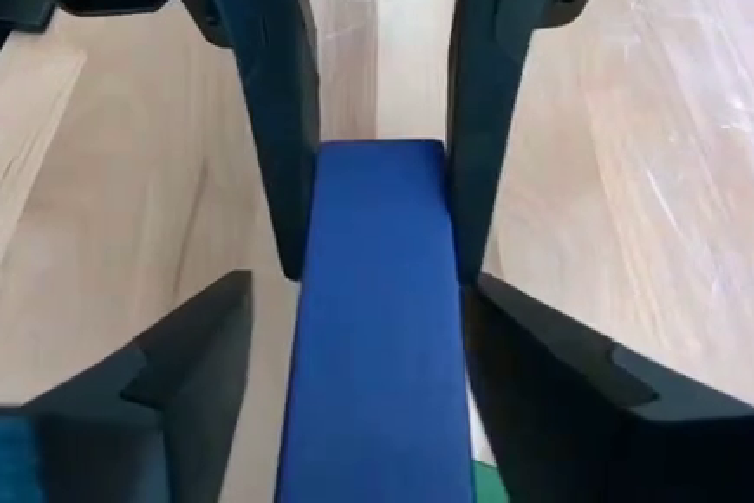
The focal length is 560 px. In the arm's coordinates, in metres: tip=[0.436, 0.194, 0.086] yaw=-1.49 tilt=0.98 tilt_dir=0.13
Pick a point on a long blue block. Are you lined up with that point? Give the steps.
Long blue block: at (377, 439)
Going straight down, the gripper lands at: (354, 289)
Error right in the picture ≈ 0.001 m
Error up in the picture ≈ -0.033 m
Picture right, in the arm's axes = (cos(yaw), sin(yaw)) = (cos(-1.49), sin(-1.49)) = (0.081, -0.997)
Picture up, in the arm's axes = (-sin(yaw), cos(yaw)) = (0.997, 0.081)
Move = error right × picture right + error up × picture up = 0.001 × (0.081, -0.997) + (-0.033) × (0.997, 0.081) = (-0.033, -0.004) m
New position = tip + move = (0.436, 0.194) + (-0.033, -0.004) = (0.403, 0.190) m
Length of the move = √((-0.033)² + (-0.004)²) = 0.033 m
Lined up (within 0.02 m)? 0.033 ≥ 0.02, so no
